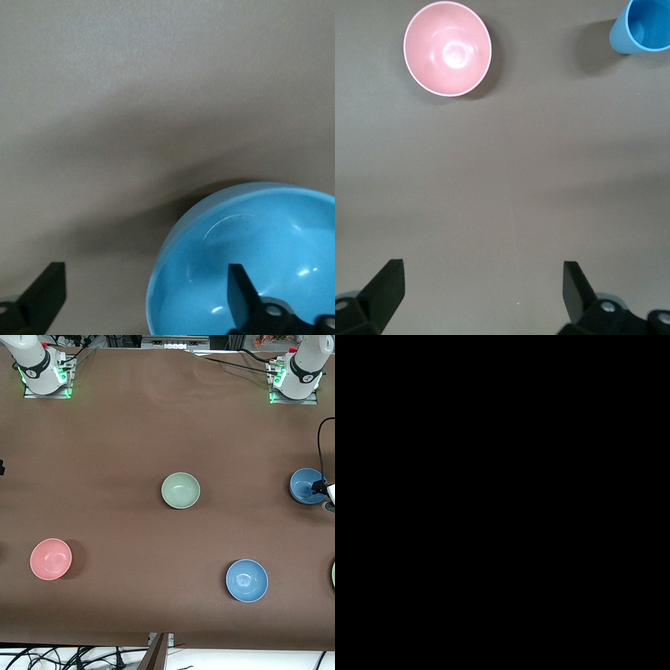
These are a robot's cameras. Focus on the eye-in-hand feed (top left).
If I'm the end effector, what's the offset to the blue bowl at <308, 248> from my fingertips?
right: 10.6cm; up: 0.4cm; forward: 2.4cm
